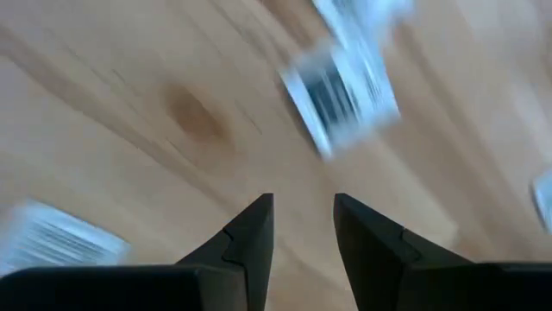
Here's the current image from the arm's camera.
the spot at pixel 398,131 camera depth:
7.0 in
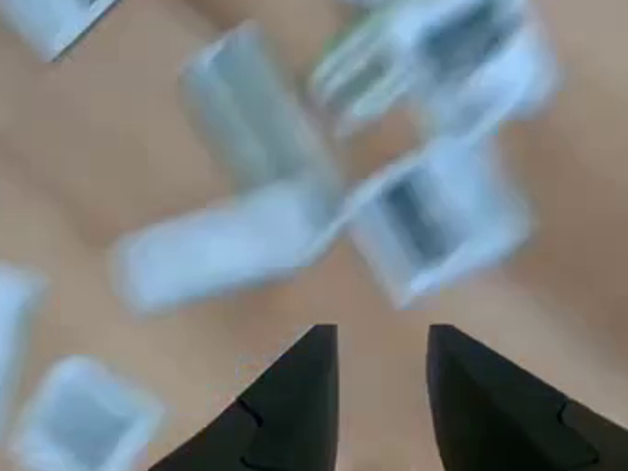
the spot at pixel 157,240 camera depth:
9.9 in
